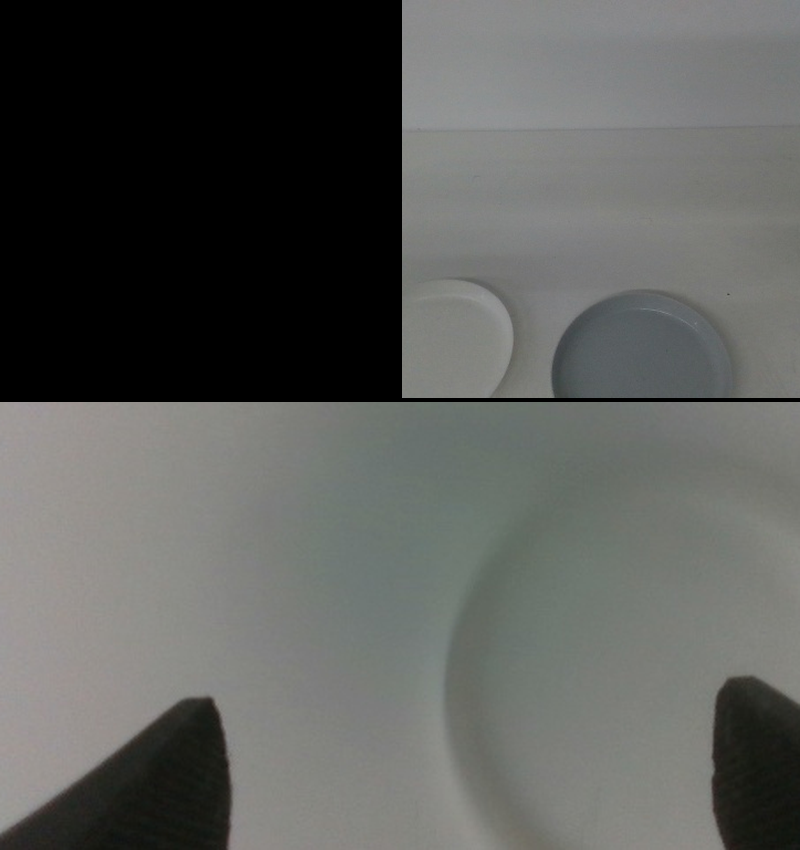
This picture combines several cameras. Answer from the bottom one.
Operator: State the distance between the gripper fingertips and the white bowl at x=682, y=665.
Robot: roughly 0.228 m
